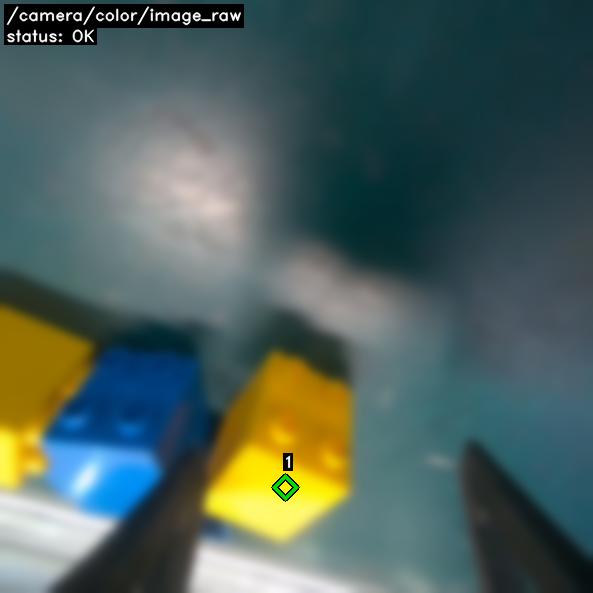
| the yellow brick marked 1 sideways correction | 0.9cm left |
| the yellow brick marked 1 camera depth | 8.9cm |
